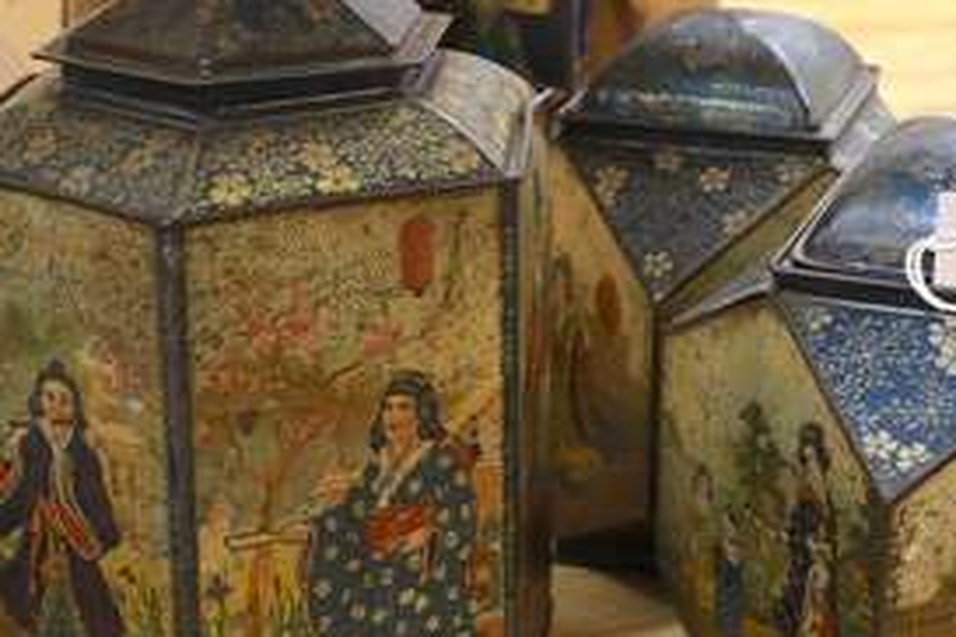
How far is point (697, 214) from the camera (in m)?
0.881
